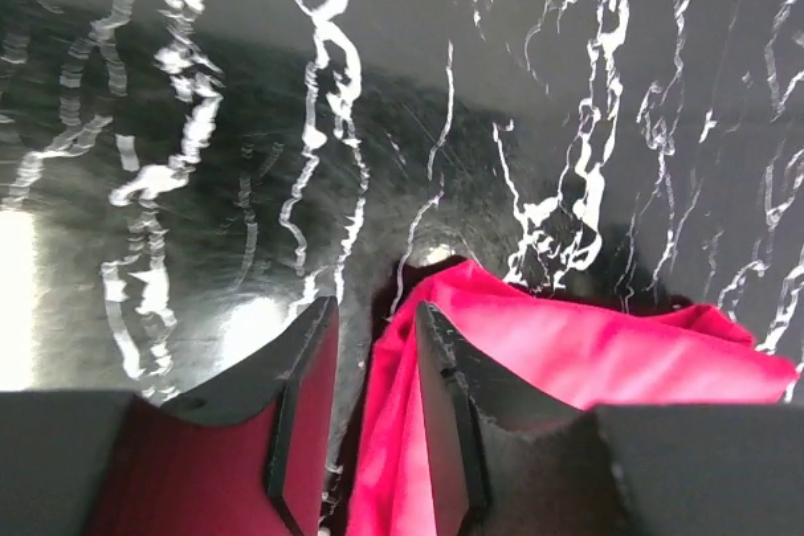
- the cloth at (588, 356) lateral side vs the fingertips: right
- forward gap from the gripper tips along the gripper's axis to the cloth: 31 millimetres
